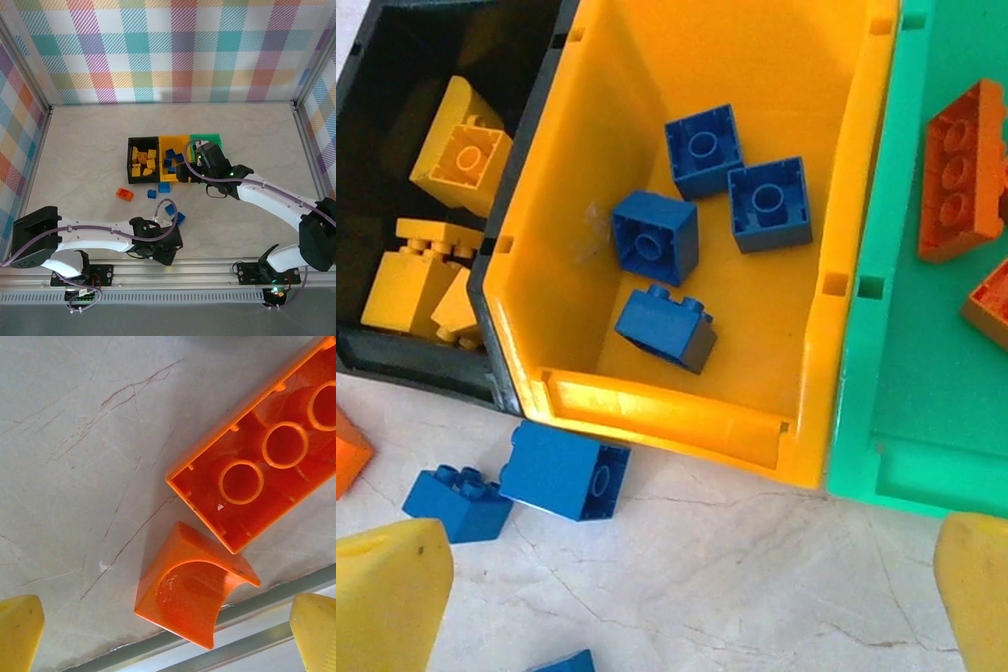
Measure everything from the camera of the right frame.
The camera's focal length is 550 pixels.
> Where along the depth axis is the green container seen at (899, 406), counting from the camera?
21.0 centimeters
> Where along the depth axis is the point at (777, 473), counting from the camera?
18.7 centimeters
> Where along the depth axis is the point at (605, 246), counting from the camera?
24.3 centimeters
> Where along the depth axis is the point at (950, 650), counting from the camera?
18.8 centimeters
> Where along the depth axis is the point at (364, 387), counting from the camera?
30.4 centimeters
> Where along the depth axis is the point at (603, 68), counting from the camera?
22.2 centimeters
> What is the depth value of the point at (744, 519)?
22.2 centimeters
> I need to know if the point at (650, 327) is closer than 10 centimeters to the camera.
no
